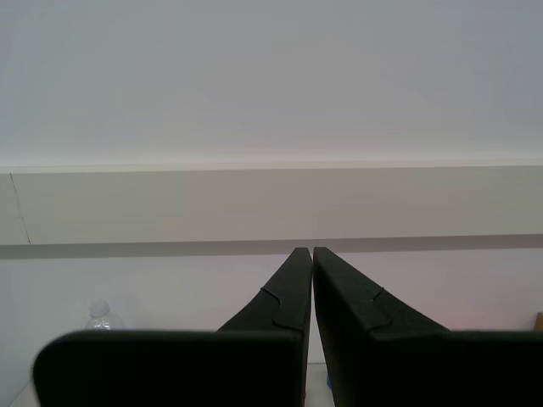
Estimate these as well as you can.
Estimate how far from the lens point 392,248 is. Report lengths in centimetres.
52.9 centimetres
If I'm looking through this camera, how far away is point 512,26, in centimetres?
43.6 centimetres
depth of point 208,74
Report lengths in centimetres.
44.8 centimetres
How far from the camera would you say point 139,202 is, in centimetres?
49.1 centimetres
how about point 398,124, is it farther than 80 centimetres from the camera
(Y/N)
N
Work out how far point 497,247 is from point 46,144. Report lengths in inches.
27.7 inches
